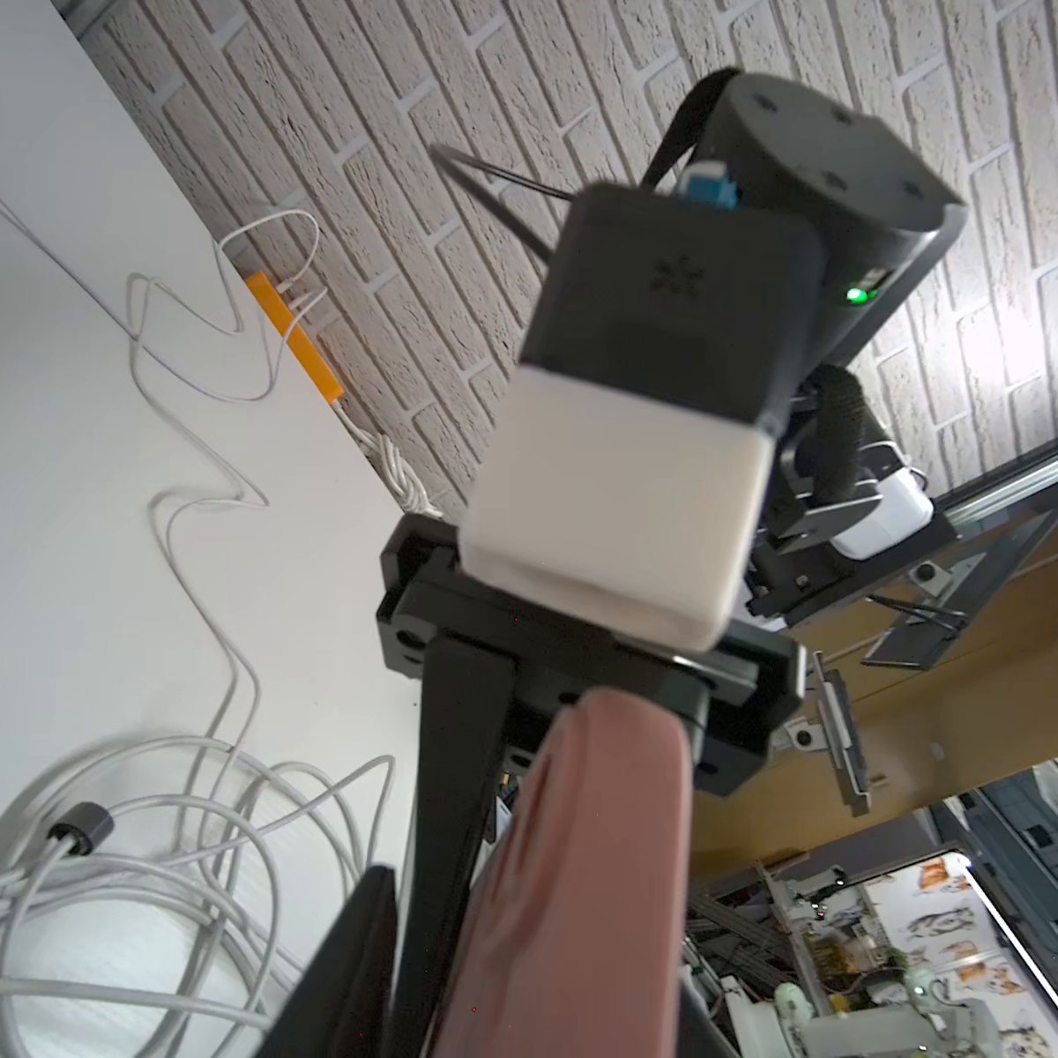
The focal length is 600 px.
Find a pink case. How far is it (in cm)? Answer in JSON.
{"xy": [563, 982], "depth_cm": 5.3}
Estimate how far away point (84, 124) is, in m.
0.486
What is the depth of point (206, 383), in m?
0.479
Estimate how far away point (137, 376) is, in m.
0.407
